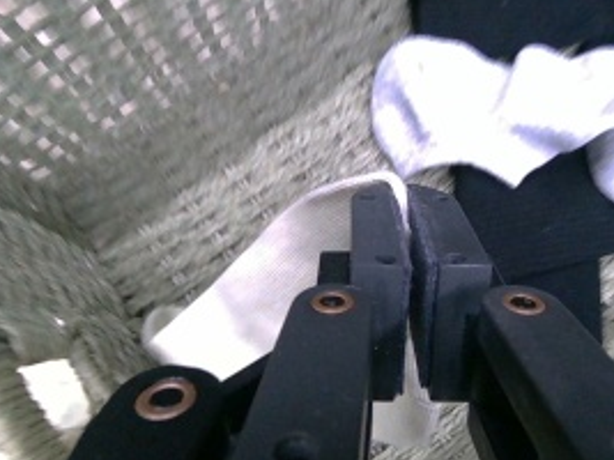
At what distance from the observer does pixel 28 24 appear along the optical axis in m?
0.17

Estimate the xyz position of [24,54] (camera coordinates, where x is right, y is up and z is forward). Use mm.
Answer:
(-94, 59, 178)

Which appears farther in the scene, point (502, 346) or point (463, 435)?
point (463, 435)

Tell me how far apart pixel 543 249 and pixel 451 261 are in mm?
153

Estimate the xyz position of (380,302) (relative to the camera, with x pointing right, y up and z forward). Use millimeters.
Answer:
(13, -13, 86)

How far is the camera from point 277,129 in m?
0.25

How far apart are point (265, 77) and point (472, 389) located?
0.680 feet

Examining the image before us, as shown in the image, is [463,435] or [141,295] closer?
[463,435]

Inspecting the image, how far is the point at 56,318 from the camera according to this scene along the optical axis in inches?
7.07

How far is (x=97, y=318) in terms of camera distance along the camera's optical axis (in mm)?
208

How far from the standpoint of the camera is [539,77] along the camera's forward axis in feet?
0.74

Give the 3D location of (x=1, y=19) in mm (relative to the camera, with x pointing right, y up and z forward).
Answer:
(-92, 64, 163)

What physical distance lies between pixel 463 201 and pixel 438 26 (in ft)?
0.29

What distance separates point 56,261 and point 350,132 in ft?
0.46

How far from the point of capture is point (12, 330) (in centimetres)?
15.6

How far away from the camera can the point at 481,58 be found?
0.773ft

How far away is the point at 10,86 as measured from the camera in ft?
0.61

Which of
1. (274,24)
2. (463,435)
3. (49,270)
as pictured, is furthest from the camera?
(274,24)

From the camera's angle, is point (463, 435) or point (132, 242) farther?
point (132, 242)

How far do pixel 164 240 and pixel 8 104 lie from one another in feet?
0.28

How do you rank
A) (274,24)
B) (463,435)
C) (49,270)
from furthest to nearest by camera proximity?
1. (274,24)
2. (463,435)
3. (49,270)

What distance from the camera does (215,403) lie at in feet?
0.20
